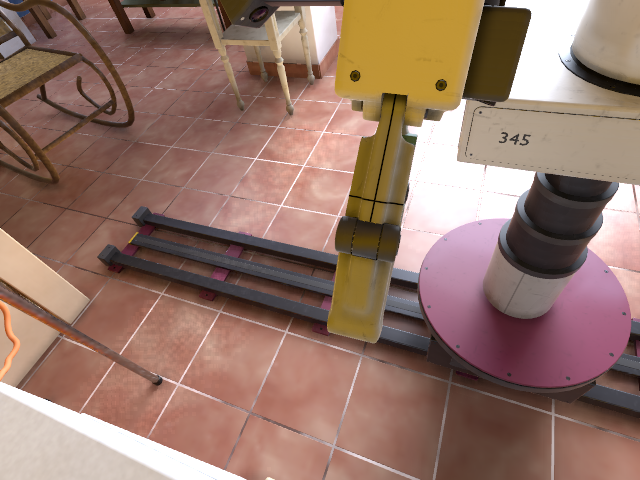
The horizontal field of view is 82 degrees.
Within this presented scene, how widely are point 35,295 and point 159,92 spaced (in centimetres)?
163.3

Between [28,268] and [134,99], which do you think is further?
[134,99]

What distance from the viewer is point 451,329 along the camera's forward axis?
877 mm

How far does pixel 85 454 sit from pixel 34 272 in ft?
3.984

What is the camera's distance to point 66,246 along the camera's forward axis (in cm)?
161.7

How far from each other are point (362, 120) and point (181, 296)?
1211mm

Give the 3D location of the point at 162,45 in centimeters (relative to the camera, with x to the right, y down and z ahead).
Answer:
(-121.6, -150.2, 286.2)

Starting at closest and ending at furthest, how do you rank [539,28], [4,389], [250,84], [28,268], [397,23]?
[397,23]
[4,389]
[539,28]
[28,268]
[250,84]

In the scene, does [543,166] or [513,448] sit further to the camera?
[513,448]

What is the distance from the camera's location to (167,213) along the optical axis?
1658 mm

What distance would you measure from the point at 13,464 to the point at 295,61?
7.463ft

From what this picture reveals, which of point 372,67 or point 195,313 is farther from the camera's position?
point 195,313

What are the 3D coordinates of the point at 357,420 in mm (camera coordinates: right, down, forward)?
(103, 498, 1022)

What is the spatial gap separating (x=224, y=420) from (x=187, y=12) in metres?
3.437

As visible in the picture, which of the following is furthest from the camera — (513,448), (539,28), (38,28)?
(38,28)

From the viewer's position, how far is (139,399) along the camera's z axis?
114.6cm

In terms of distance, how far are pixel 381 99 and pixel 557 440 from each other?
1.114m

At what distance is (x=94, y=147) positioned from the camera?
208.6cm

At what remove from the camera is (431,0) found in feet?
0.444

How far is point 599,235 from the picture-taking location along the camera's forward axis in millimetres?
1277

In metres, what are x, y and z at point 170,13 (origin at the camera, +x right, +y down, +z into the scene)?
(-1.327, -2.010, 3.288)

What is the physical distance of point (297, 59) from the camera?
2168mm

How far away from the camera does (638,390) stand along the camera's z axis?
0.972m
